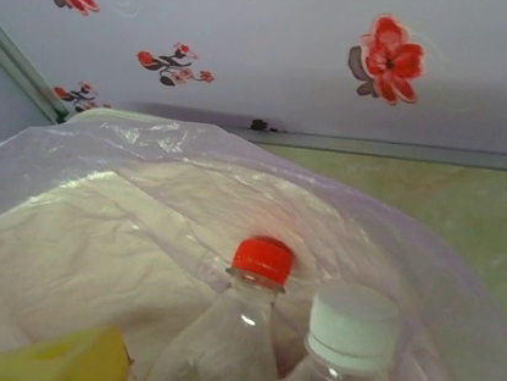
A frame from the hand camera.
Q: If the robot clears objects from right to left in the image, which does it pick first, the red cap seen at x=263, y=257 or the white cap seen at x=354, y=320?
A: The white cap
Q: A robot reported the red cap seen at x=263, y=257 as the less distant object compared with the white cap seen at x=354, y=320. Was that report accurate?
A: No
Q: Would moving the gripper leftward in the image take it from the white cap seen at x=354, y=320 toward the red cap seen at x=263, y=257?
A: Yes
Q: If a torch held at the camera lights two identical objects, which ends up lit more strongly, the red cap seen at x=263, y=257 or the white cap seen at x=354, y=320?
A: The white cap
